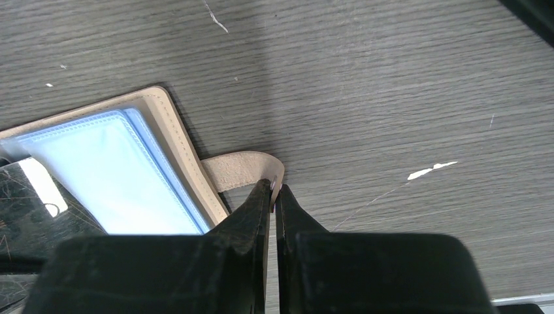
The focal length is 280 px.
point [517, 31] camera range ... 11.5 centimeters.
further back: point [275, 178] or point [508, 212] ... Point [508, 212].
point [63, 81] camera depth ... 11.8 centimeters.
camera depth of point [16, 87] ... 11.9 centimeters.
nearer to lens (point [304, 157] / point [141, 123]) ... Point [141, 123].
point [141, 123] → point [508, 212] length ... 21.8 centimeters.
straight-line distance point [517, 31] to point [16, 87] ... 21.1 centimeters.
